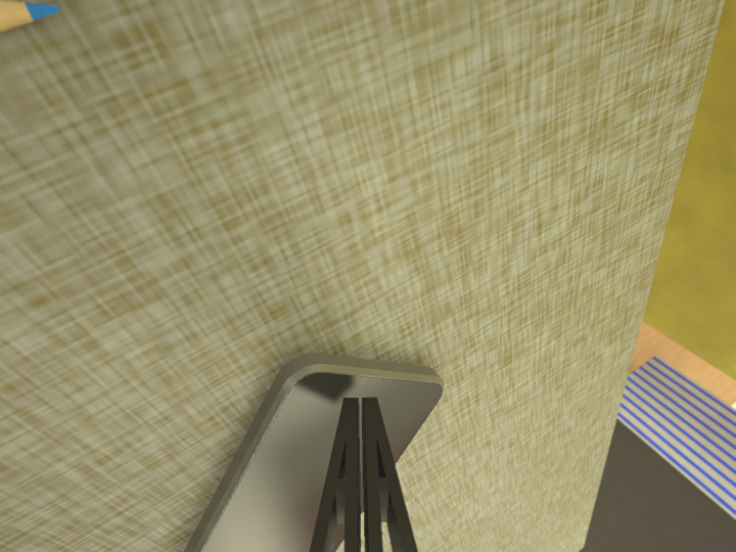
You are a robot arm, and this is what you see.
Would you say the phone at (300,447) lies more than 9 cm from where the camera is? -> Yes
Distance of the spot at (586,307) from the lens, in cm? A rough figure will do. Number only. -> 19
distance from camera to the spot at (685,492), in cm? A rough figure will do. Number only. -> 192
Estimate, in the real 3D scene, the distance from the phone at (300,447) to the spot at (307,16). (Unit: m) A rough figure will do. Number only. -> 0.12
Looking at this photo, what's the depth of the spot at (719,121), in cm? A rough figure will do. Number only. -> 44
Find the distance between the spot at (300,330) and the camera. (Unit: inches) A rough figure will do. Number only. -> 5
